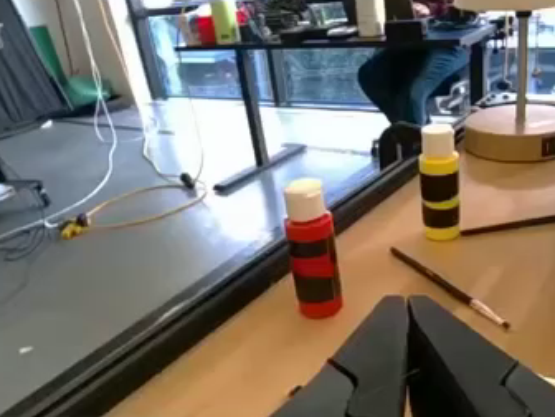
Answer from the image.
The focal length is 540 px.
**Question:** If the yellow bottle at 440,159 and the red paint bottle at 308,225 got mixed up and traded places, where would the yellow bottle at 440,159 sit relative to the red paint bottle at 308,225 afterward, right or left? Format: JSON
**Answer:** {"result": "left"}

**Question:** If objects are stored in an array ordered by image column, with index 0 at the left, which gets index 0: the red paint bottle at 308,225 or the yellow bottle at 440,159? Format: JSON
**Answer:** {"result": "the red paint bottle"}

